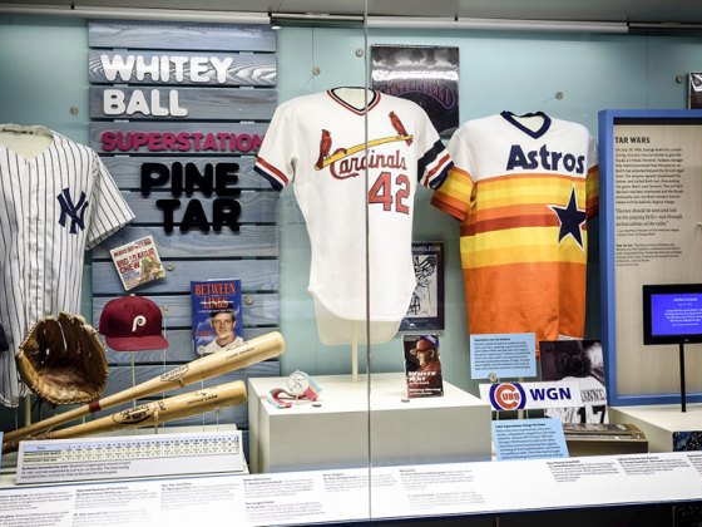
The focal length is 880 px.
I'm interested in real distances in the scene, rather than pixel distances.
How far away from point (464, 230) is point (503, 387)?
1.43 ft

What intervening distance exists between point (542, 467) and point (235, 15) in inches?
52.9

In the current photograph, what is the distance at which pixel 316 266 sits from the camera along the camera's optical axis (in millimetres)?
2117

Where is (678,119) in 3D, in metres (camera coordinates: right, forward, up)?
(0.91, 2.44, 0.40)

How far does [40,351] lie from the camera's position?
1.92 meters

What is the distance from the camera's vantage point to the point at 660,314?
7.98 ft

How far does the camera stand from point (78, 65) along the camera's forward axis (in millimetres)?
1907

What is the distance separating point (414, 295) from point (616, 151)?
713 mm

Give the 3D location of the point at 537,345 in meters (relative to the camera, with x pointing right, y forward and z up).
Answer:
(0.51, 2.40, -0.22)

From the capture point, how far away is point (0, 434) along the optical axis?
1.92 metres

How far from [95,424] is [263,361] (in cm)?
40

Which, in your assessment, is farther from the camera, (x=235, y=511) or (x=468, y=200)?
(x=468, y=200)

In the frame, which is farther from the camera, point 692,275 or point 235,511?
point 692,275

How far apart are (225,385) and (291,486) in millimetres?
295

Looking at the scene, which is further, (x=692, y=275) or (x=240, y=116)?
(x=692, y=275)

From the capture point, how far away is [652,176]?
8.04 feet

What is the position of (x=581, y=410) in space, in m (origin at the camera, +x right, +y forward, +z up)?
(0.63, 2.41, -0.40)

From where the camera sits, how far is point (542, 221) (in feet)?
8.05

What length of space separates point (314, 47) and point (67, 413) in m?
1.01

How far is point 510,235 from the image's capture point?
2.46 meters

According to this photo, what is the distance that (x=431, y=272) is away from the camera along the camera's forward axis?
2364 mm
